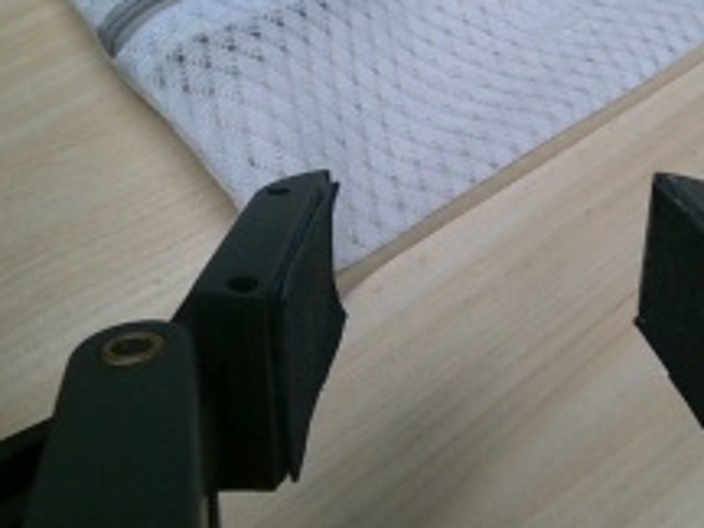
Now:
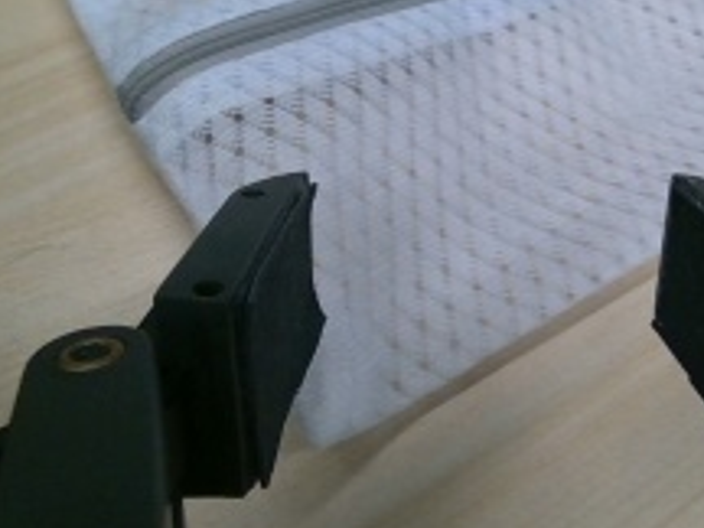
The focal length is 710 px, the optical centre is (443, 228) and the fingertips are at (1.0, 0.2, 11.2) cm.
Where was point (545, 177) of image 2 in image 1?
[468, 78]
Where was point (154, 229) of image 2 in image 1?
[142, 142]
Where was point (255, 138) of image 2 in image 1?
[220, 54]
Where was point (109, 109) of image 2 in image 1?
[92, 51]
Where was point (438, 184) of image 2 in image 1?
[377, 86]
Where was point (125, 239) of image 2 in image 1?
[118, 151]
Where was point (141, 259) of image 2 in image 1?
[133, 166]
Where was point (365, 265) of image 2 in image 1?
[320, 147]
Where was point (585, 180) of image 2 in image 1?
[502, 78]
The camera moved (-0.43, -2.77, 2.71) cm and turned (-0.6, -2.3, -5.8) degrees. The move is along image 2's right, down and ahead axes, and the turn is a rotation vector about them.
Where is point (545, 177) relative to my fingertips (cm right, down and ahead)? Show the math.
Match in image 1: (468, 78)
Lens distortion: small
Without the rotation = (468, 78) rotated by (0.6, 2.3, 5.8) degrees = (512, 75)
Parallax in y = 75 - 177 = -102 px
Pixels from centre = 75 - 228 = -153 px
Depth = (focal length × move down - pixels from centre × move ahead) / parallax = (710 × (-2.77) - (-153) × 2.71) / (-102) = (-1966.7 - (-414.63)) / (-102) = -1552.07 / (-102) = 15.2 cm
Right of the camera = (x - centre x) × depth / focal length = (545 - 443) × 15.2 / 710 = 2.2 cm
Down from the camera = (y - centre y) × depth / focal length = (177 - 228) × 15.2 / 710 = -1.1 cm
From the fingertips = (right, down, depth) - fingertips = (2.2, -1.1, 15.2) - (1.0, 0.2, 11.2) = (1.2, -1.3, 4.0) cm
Would the fingertips close on that exact spot? no
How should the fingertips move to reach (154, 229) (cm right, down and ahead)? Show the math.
Match in image 1: (142, 142)
Lens distortion: small
Without the rotation = (142, 142) rotated by (0.6, 2.3, 5.8) degrees = (185, 108)
Parallax in y = 108 - 229 = -121 px
Pixels from centre = 108 - 228 = -120 px
Depth = (focal length × move down - pixels from centre × move ahead) / parallax = (710 × (-2.77) - (-120) × 2.71) / (-121) = (-1966.7 - (-325.2)) / (-121) = -1641.5 / (-121) = 13.6 cm
Right of the camera = (x - centre x) × depth / focal length = (154 - 443) × 13.6 / 710 = -5.5 cm
Down from the camera = (y - centre y) × depth / focal length = (229 - 228) × 13.6 / 710 = 0.0 cm
From the fingertips = (right, down, depth) - fingertips = (-5.5, 0.0, 13.6) - (1.0, 0.2, 11.2) = (-6.5, -0.2, 2.4) cm
Would the fingertips close on that exact spot? no
